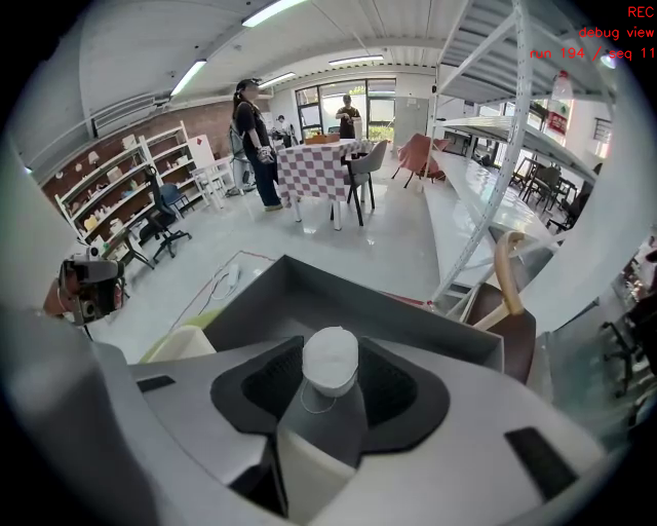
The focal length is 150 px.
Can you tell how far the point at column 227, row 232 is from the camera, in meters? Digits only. 1.78
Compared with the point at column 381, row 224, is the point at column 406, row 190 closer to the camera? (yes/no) No.
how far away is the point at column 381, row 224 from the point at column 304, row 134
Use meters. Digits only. 6.04
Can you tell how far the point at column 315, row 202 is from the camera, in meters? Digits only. 2.09
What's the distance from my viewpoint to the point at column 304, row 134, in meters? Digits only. 5.10
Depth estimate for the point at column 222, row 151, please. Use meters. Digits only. 3.58
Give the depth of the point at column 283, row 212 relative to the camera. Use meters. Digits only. 1.98
